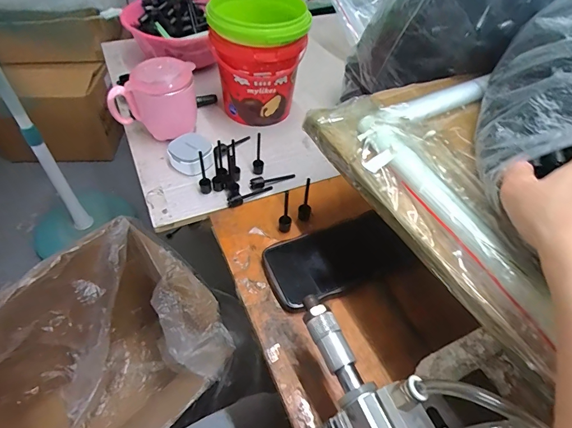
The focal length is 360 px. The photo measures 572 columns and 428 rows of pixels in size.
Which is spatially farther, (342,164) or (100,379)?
(100,379)

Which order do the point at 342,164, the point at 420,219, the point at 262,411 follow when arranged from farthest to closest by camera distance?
the point at 262,411
the point at 342,164
the point at 420,219

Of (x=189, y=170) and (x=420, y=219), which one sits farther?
(x=189, y=170)

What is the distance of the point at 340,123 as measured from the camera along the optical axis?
340 mm

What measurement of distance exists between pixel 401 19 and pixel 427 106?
12.0 centimetres

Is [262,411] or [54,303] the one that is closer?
[262,411]

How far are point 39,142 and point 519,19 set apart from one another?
1.091 meters

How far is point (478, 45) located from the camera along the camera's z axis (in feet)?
1.270

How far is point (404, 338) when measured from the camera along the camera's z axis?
13.91 inches

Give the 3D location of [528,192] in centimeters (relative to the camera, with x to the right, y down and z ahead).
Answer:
(14.9, -1.3, 22.1)

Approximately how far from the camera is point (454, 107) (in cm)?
35.6

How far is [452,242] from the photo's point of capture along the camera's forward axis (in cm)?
25.0

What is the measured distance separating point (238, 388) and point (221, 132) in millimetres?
453

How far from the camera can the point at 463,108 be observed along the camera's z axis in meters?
0.364

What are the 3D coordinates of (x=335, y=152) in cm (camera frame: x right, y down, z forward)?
(4.5, -5.6, 32.9)

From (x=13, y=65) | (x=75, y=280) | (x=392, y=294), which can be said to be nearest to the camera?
(x=392, y=294)

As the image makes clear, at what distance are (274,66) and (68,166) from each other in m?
1.298

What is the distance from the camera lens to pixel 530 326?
0.686 feet

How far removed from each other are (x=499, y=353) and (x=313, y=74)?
520 mm

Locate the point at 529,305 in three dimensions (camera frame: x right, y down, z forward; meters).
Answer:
(0.143, 0.054, 0.212)

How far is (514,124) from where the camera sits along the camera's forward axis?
287 mm

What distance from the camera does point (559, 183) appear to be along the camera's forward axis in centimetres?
21.3

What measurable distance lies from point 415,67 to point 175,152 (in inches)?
12.64
